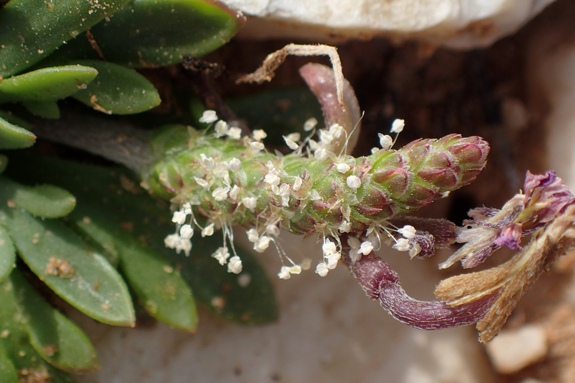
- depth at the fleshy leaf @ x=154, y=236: 2.0 inches
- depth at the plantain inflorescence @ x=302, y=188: 1.6 inches
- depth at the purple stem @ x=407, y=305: 1.5 inches
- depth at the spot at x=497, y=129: 2.6 inches
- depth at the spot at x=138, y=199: 2.0 inches
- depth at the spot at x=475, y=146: 1.4 inches
